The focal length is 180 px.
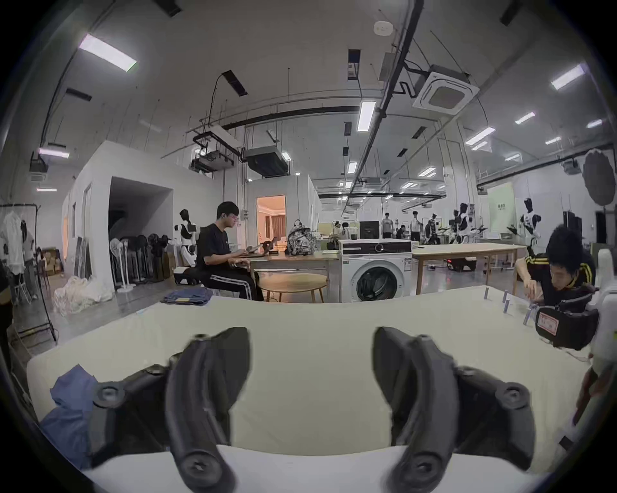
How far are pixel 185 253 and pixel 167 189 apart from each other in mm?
2220

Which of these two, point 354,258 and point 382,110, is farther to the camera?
point 382,110

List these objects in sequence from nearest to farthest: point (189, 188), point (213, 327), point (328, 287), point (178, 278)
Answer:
point (213, 327) → point (328, 287) → point (178, 278) → point (189, 188)

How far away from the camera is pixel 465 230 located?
10.353 feet

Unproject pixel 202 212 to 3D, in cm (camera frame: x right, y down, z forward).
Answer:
(-336.1, -108.0, 510.3)

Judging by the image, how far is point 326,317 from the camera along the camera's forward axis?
75.8 centimetres

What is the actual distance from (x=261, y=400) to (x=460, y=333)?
2.169 ft

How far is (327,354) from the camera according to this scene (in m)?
0.488

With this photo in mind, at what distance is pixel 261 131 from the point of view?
5.766 m

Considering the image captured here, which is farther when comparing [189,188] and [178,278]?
[189,188]

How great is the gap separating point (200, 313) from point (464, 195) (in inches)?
291.28

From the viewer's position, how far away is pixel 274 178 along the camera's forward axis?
6.418 m

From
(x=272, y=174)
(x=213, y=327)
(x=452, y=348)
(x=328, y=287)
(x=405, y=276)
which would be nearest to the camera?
(x=452, y=348)

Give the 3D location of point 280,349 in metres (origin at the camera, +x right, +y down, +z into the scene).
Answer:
(-0.092, 0.327, 0.524)

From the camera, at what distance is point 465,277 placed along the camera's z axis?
289.1 cm

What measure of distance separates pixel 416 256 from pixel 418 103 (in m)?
3.058

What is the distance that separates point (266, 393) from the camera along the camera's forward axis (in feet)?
1.078

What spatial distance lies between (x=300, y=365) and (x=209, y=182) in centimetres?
651.2

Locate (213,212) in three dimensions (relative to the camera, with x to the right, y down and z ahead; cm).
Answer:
(-322.7, -117.1, 561.3)

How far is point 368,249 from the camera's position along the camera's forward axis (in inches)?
54.38

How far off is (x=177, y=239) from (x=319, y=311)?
11.869 ft

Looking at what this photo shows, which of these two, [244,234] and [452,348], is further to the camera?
[244,234]

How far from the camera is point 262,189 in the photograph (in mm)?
6467
